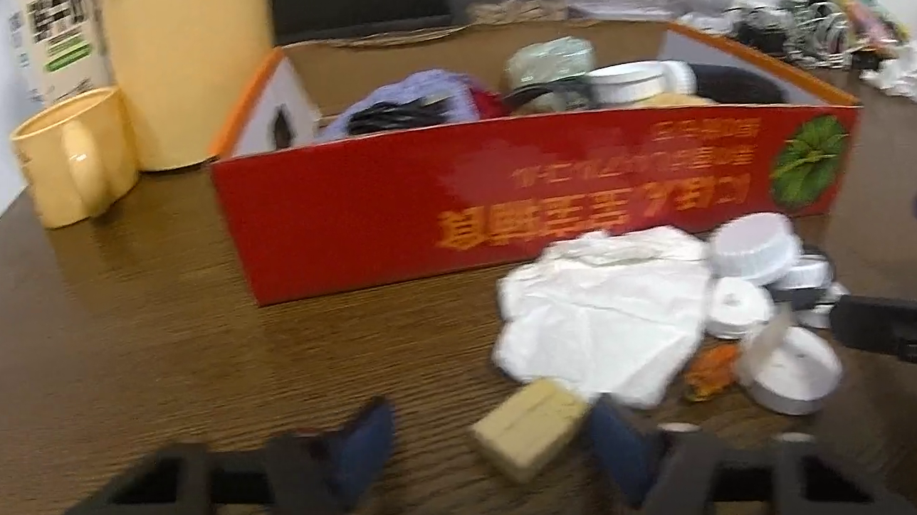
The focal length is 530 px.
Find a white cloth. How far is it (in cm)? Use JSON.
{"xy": [606, 312], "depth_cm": 20.0}
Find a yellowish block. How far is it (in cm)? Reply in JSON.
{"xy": [535, 422], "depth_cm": 15.6}
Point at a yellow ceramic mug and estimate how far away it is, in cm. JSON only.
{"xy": [76, 149], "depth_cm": 25.6}
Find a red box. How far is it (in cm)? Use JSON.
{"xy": [329, 216], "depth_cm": 20.2}
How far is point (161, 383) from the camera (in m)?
0.184
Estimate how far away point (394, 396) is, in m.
0.182
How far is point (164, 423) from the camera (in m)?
0.168
